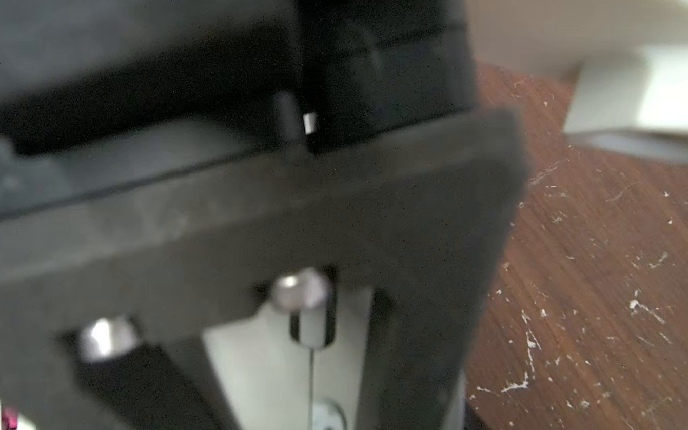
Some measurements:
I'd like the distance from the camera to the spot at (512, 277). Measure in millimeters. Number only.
272

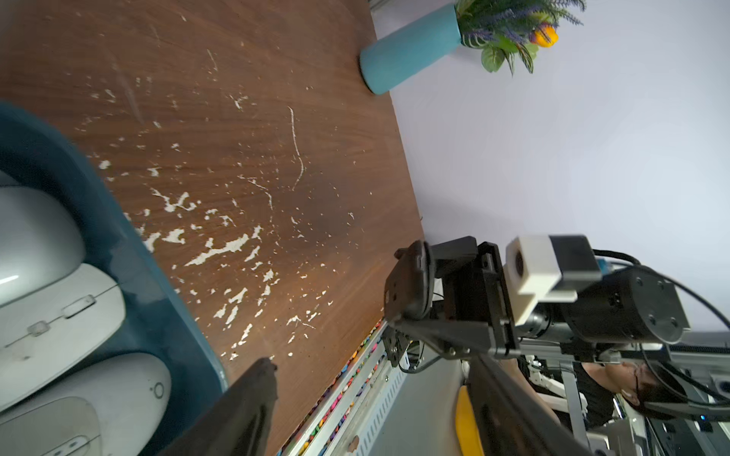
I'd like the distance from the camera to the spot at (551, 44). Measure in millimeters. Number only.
467

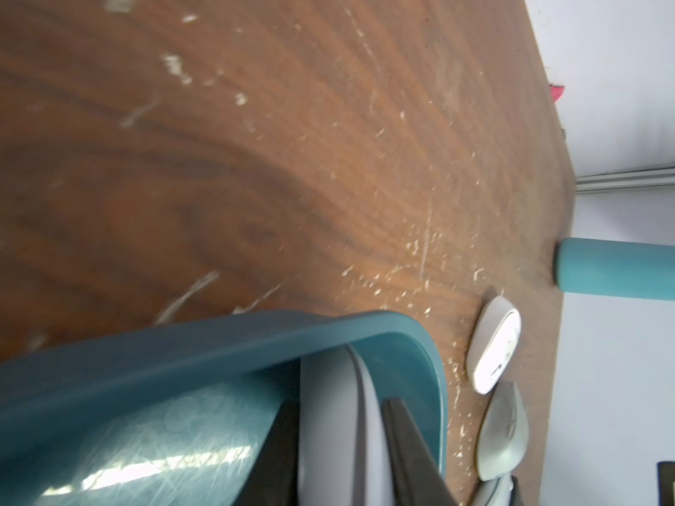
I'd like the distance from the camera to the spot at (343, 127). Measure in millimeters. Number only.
157

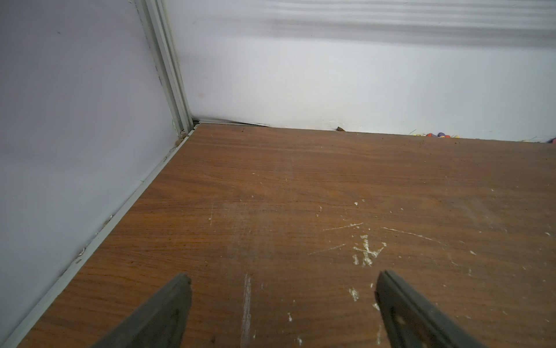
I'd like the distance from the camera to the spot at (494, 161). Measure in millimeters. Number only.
354

